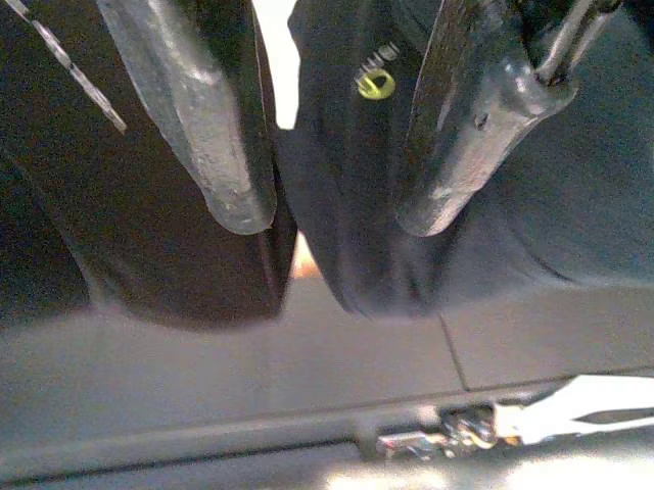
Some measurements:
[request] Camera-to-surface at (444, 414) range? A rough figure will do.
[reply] Looks like 33 inches.
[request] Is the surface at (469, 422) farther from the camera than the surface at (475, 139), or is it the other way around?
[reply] The surface at (469, 422) lies farther out.
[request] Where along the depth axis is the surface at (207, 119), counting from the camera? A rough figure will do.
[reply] I'd estimate 2 inches.
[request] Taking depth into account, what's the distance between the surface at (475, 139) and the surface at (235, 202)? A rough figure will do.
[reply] 2 inches or so.
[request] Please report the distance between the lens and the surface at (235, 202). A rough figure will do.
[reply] I'd say 3 inches.
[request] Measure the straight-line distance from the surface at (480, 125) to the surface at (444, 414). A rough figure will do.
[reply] It comes to 35 inches.
